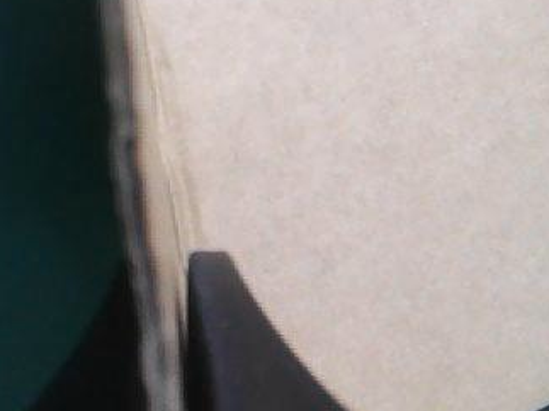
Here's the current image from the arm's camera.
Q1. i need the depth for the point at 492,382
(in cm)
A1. Approximately 22.1 cm.

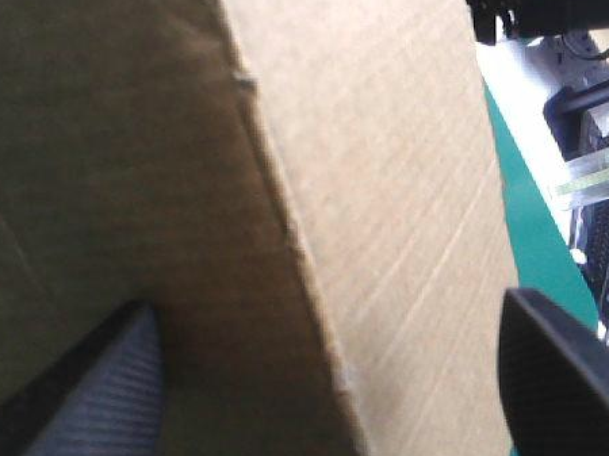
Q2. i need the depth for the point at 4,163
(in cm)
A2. Approximately 11.3 cm.

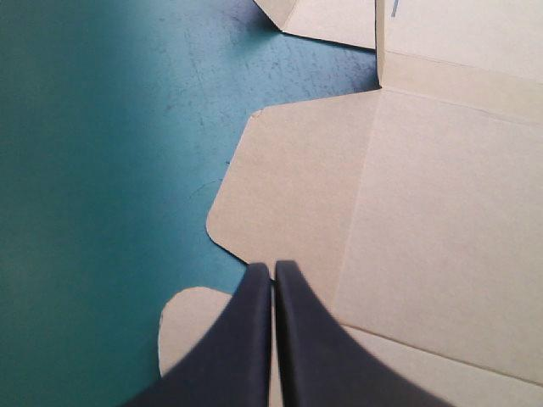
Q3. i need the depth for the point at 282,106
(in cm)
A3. Approximately 36.5 cm.

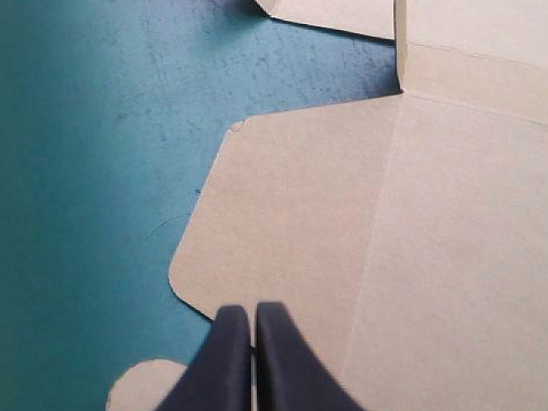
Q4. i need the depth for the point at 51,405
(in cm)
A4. Approximately 24.9 cm.

